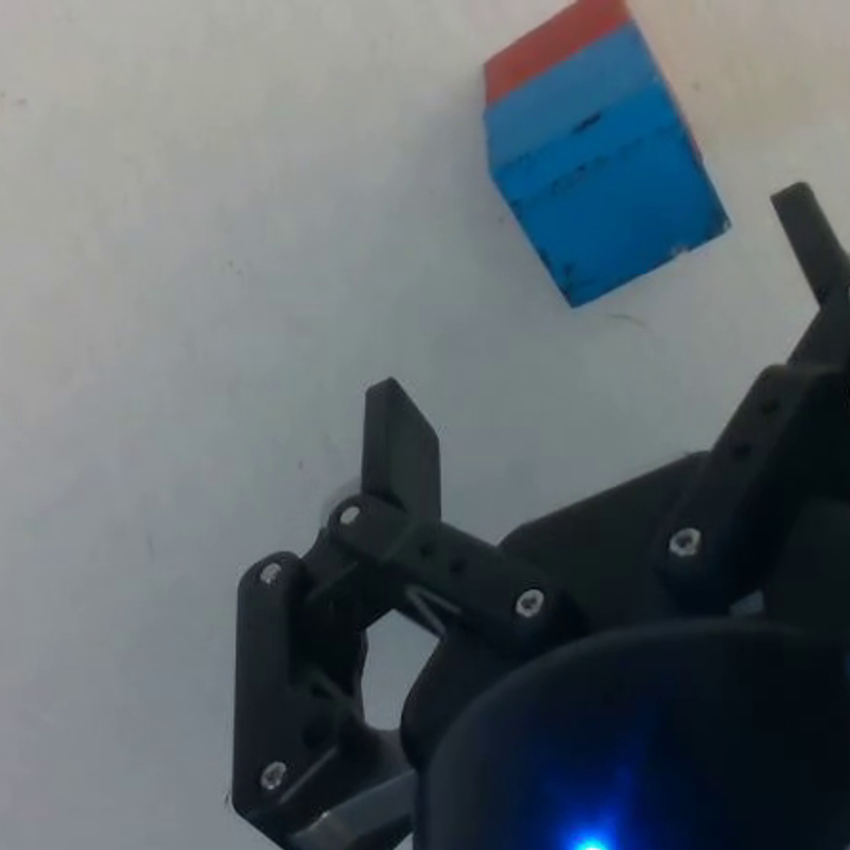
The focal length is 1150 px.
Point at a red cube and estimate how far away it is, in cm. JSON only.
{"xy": [552, 46], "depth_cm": 35.5}
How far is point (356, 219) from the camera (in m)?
0.422
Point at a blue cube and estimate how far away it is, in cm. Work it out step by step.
Location: (601, 164)
Edge pixels: (499, 193), (676, 104)
Apparent size = √((676 − 499)² + (193 − 104)²) = 198 px
Physical size ≈ 5.0 cm
Depth = focal length × physical size ÷ apparent size = 1150 × 5.0 ÷ 198 = 29.0 cm
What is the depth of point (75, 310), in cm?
44.4
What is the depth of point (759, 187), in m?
0.414
